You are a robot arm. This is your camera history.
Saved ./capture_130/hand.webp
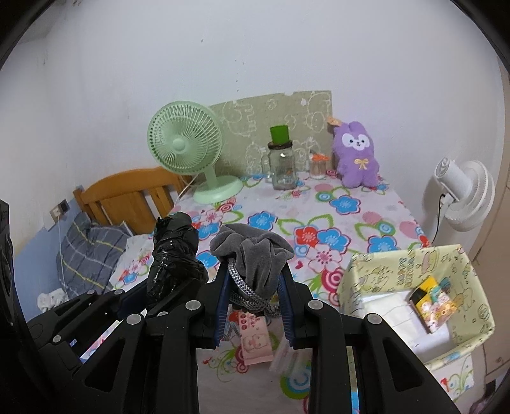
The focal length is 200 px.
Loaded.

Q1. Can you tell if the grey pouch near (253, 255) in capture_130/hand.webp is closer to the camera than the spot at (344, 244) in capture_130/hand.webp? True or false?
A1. True

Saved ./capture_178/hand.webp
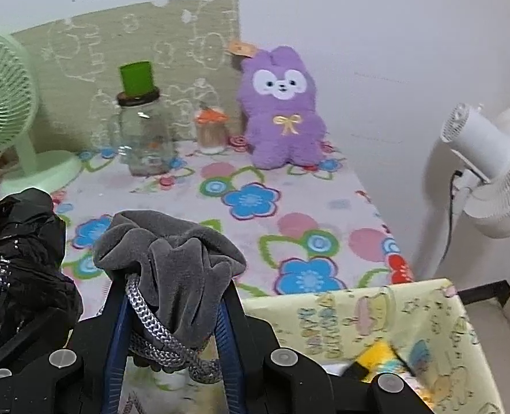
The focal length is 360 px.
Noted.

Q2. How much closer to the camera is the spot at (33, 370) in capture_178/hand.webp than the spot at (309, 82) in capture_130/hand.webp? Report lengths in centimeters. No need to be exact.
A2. 44 cm

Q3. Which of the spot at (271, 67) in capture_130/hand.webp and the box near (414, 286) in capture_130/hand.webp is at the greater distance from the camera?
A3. The spot at (271, 67) in capture_130/hand.webp

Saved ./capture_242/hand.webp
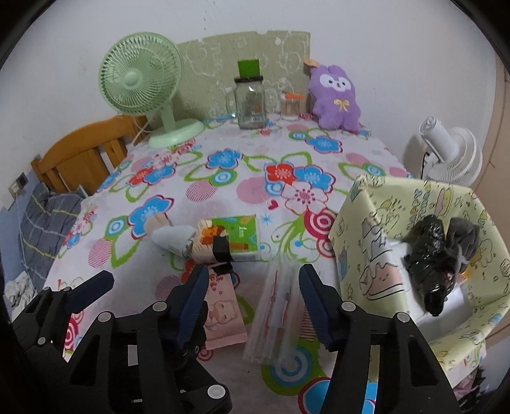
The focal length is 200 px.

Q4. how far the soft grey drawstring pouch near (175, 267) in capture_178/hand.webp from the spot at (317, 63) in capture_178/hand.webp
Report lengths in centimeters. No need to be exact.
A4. 64 cm

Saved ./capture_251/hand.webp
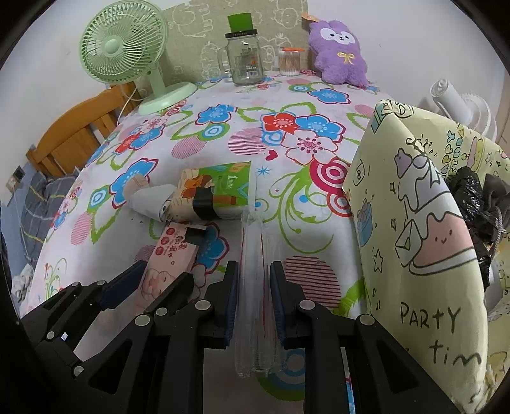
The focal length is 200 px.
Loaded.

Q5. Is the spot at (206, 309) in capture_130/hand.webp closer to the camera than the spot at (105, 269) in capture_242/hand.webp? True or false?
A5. True

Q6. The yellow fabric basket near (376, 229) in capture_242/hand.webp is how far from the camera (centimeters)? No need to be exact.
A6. 11 cm

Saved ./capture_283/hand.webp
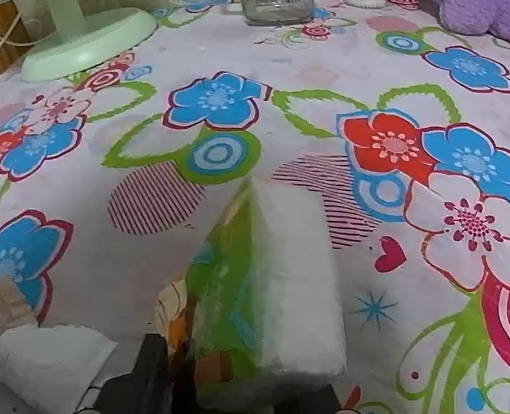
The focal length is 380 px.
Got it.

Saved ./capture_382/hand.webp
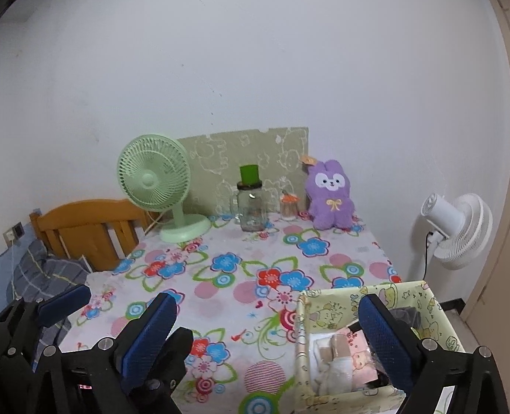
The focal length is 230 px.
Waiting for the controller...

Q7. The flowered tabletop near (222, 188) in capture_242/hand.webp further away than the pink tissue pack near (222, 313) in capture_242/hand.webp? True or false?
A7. True

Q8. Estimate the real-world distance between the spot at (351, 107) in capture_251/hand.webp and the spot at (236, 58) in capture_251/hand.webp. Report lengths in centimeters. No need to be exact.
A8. 27 cm

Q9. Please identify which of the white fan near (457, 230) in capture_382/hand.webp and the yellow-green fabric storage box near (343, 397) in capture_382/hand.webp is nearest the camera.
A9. The yellow-green fabric storage box

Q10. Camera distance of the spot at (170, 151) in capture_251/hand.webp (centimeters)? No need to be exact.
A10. 26 cm

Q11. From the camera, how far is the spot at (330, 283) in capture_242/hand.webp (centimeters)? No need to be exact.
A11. 19 cm

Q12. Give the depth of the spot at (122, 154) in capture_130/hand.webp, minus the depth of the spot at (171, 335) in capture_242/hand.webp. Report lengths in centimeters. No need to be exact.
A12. 68 cm

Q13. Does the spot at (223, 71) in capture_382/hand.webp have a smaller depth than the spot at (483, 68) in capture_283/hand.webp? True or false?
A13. False

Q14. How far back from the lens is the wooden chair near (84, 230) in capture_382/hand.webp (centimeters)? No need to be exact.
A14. 85 cm

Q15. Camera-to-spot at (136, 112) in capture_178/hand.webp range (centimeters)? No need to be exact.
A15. 52 cm

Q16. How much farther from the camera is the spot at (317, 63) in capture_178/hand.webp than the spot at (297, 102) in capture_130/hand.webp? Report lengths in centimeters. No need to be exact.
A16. 10 cm

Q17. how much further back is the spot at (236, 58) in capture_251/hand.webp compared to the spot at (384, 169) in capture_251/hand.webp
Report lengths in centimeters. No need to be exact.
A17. 24 cm

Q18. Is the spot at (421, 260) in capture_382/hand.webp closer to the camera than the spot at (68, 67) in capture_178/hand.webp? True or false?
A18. False

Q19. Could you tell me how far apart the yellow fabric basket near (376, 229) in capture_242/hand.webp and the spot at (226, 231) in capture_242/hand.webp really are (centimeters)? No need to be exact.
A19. 15 cm

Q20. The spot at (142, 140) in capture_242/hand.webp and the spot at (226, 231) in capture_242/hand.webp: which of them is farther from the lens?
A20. The spot at (142, 140) in capture_242/hand.webp

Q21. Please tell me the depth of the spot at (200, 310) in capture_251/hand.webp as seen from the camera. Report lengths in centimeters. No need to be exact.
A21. 7 cm

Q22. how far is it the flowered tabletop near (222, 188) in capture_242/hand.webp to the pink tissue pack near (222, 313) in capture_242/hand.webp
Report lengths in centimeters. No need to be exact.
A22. 20 cm

